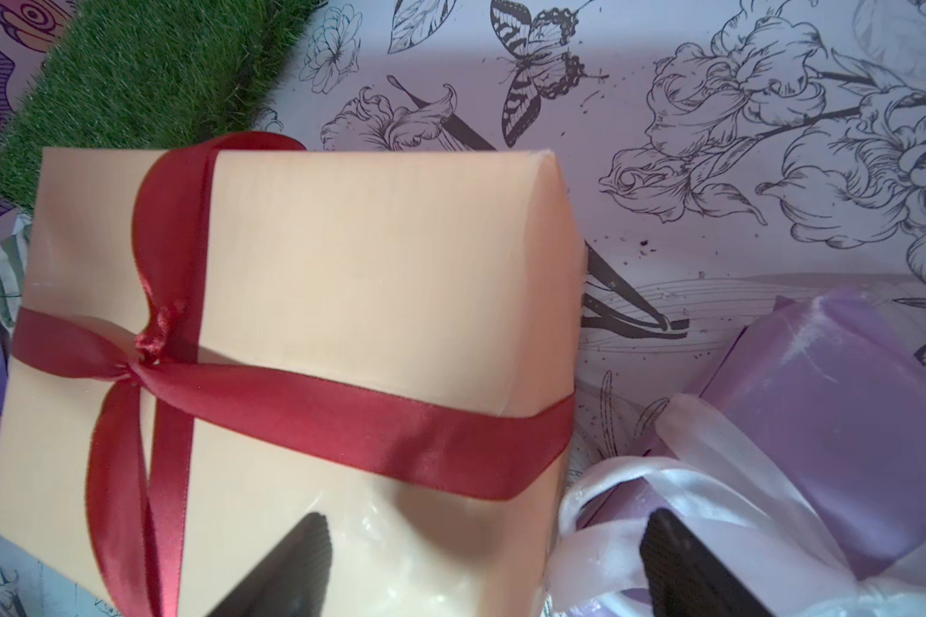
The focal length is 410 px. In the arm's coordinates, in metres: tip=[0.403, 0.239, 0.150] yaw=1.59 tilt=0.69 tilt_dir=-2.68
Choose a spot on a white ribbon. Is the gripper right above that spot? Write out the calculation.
White ribbon: at (723, 507)
Going straight down, the gripper lands at: (499, 522)
Offset right in the image ≈ 0.058 m
Offset up in the image ≈ -0.002 m
Image right, in the arm's axes = (cos(yaw), sin(yaw)) = (cos(1.59), sin(1.59)) = (-0.019, 1.000)
Image up, in the arm's axes = (-sin(yaw), cos(yaw)) = (-1.000, -0.019)
Move = offset right × image right + offset up × image up = 0.058 × (-0.019, 1.000) + (-0.002) × (-1.000, -0.019) = (0.001, 0.058) m
New position = tip + move = (0.403, 0.239) + (0.001, 0.058) = (0.404, 0.297) m
Distance to move = √(0.001² + 0.058²) = 0.058 m
Lined up (within 0.02 m)? 0.058 ≥ 0.02, so no
